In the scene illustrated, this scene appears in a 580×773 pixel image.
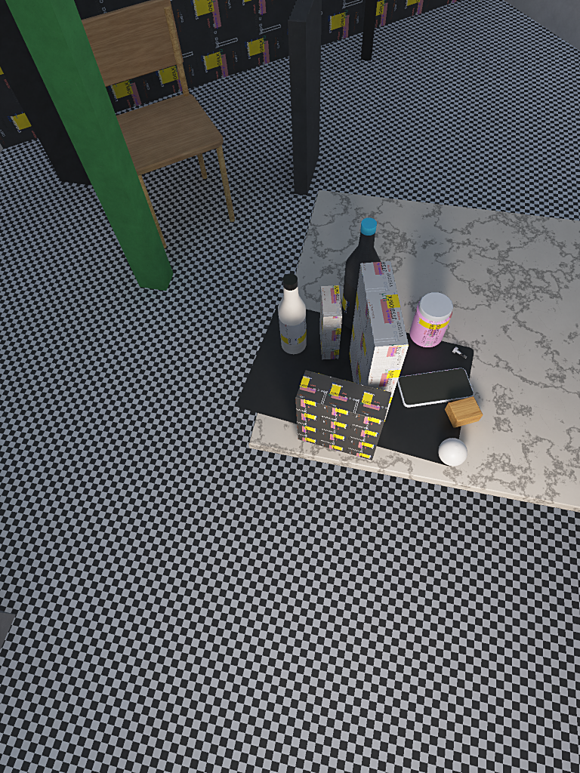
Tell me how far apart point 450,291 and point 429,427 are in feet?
1.264

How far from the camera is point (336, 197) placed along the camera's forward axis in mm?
1416

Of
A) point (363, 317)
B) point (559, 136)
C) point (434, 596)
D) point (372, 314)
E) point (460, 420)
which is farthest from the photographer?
point (559, 136)

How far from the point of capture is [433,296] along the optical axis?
1.085 meters

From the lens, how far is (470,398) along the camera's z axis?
1.054m

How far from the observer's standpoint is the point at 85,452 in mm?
1973

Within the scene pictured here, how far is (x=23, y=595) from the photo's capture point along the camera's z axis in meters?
1.724

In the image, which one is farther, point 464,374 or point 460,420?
point 464,374

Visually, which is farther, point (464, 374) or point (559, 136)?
point (559, 136)

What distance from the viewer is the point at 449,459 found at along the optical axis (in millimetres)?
982

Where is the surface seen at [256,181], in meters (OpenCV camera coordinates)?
(-0.184, -1.124, 2.700)

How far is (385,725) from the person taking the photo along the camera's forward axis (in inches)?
59.21

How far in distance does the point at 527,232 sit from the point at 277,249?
4.457 feet

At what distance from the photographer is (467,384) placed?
3.608 ft

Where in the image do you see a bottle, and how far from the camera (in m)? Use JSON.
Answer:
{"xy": [292, 317], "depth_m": 1.041}

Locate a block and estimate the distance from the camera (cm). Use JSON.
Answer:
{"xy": [464, 411], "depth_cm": 104.0}

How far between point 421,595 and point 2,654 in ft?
4.648

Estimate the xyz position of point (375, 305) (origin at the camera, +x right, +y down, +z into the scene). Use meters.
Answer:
(0.147, -0.139, 0.845)

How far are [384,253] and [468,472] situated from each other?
2.031 feet
